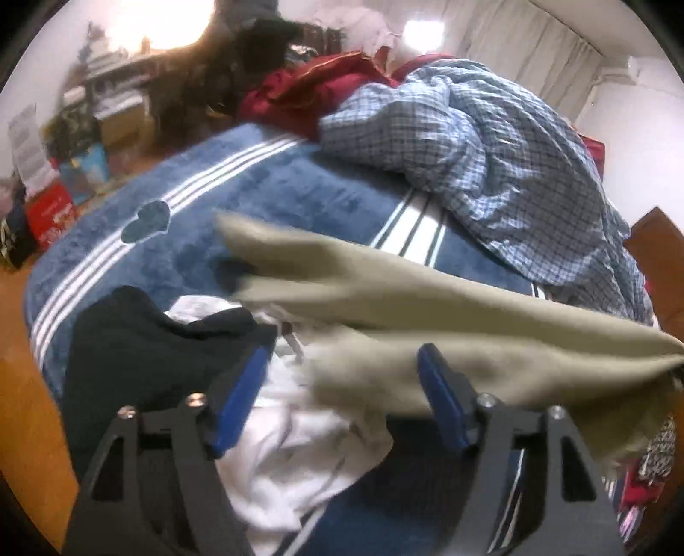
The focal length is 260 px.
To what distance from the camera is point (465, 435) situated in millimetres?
63

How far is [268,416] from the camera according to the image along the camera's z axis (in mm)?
174

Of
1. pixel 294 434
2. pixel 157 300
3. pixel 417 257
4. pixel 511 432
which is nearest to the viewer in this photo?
pixel 511 432

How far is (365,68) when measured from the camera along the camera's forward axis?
533 mm

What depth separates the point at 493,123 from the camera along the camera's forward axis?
0.441 m

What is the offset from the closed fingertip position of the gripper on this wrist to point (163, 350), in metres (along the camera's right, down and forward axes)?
(-0.175, 0.034, 0.074)

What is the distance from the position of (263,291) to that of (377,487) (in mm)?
236

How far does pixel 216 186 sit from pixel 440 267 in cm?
42.3

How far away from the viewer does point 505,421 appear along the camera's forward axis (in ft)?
0.199

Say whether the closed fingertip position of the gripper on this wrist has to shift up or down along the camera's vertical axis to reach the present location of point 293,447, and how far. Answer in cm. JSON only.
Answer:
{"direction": "down", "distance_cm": 9.9}

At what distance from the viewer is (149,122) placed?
1.094 m

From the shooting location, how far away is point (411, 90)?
0.456 m

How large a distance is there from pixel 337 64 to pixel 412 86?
20.0 centimetres

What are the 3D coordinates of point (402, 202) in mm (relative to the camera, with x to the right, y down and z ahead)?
(122, -162, 527)

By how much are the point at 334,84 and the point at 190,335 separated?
0.609 m

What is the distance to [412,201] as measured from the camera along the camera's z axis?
541mm

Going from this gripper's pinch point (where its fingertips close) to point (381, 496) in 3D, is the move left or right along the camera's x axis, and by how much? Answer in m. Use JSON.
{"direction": "right", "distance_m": 0.037}

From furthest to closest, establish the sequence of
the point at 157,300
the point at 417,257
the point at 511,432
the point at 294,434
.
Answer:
the point at 417,257 > the point at 157,300 > the point at 294,434 > the point at 511,432

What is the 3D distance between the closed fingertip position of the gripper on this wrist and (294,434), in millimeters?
106

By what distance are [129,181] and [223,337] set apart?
1.404 ft

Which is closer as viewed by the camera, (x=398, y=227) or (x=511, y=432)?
(x=511, y=432)

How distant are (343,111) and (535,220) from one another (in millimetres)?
508

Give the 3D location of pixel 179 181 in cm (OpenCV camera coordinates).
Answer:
(-30.9, -18.4, 39.9)

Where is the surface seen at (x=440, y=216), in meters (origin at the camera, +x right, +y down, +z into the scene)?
(0.212, -0.140, 0.539)

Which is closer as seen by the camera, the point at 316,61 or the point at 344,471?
the point at 344,471

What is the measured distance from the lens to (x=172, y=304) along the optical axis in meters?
0.265

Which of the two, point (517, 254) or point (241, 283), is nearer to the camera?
point (241, 283)
